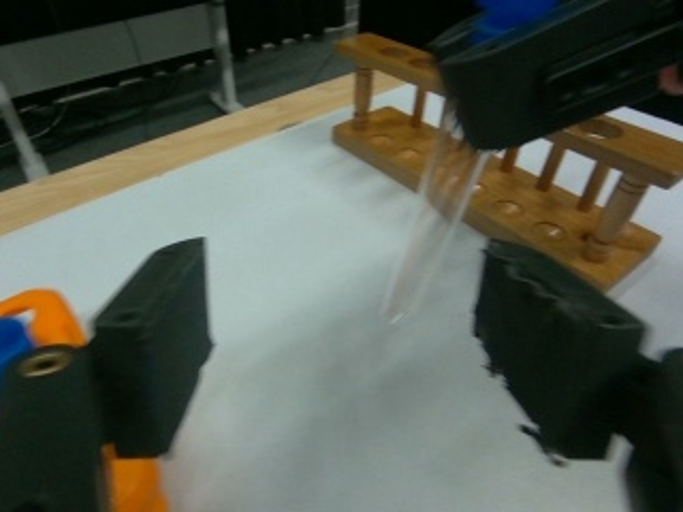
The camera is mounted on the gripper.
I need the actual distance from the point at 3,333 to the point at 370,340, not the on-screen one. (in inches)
around 7.0 inches
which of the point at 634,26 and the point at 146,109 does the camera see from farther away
the point at 146,109
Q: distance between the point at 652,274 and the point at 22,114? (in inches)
around 83.7 inches
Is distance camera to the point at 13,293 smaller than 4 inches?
no
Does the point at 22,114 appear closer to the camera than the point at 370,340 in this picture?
no
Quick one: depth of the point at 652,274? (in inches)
around 11.7 inches
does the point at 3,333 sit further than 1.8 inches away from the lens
yes
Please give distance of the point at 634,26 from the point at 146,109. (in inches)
around 78.5 inches
